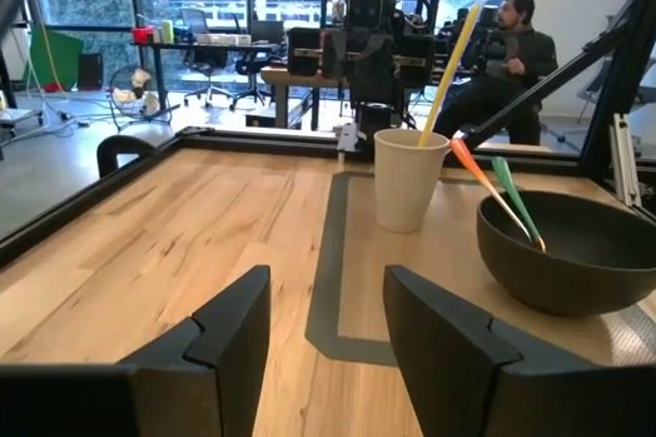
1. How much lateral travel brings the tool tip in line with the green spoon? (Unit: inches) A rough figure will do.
I'd say 8 inches right.
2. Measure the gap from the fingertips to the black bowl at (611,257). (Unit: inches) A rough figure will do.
15 inches away.
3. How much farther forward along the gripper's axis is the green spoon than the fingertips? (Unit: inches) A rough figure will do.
About 12 inches.
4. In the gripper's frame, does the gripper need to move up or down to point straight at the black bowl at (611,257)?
Move the gripper down.
